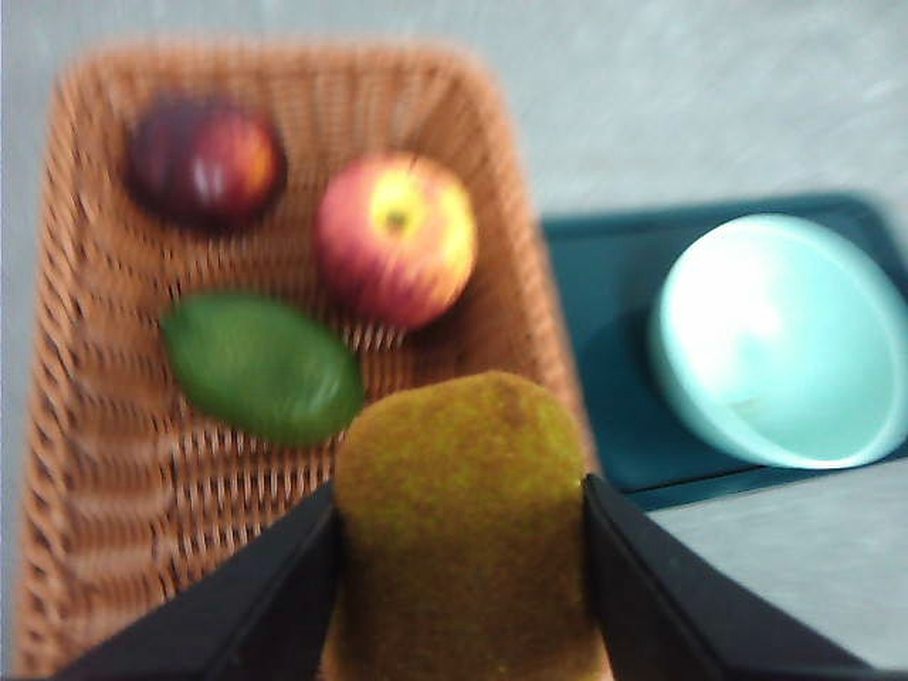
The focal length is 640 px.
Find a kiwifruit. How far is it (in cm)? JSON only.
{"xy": [461, 524], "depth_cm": 10.0}
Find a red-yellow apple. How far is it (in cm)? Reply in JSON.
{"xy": [397, 240], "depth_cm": 26.0}
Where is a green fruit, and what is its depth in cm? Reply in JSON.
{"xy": [263, 366], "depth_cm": 24.5}
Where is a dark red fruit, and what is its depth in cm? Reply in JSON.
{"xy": [202, 159], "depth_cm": 26.6}
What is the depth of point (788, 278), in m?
0.345
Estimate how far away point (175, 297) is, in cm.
29.6
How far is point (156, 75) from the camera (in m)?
0.287
